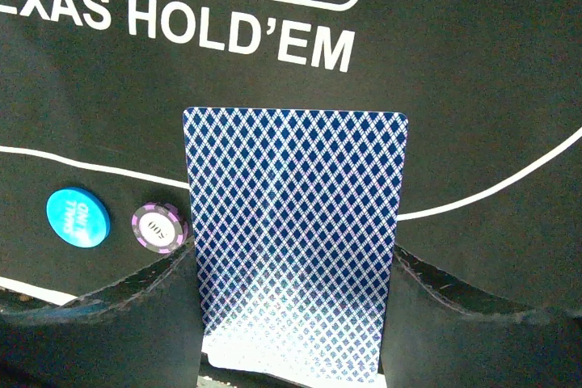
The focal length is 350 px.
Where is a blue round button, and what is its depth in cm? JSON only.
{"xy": [75, 210], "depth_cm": 26.5}
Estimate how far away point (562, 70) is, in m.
0.185
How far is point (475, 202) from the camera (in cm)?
22.0
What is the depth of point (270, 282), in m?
0.114
